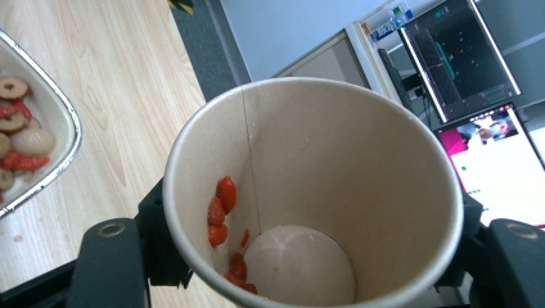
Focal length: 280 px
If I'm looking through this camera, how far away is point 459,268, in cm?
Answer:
Approximately 7 centimetres.
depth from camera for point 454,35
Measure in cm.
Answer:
It's about 144 centimetres away.
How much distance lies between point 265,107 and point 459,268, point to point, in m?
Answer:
Somewhere around 0.08 metres.
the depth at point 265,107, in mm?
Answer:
Somewhere near 102 millimetres.
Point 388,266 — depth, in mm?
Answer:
That's 89 millimetres.
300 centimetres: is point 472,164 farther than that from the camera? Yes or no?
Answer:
no
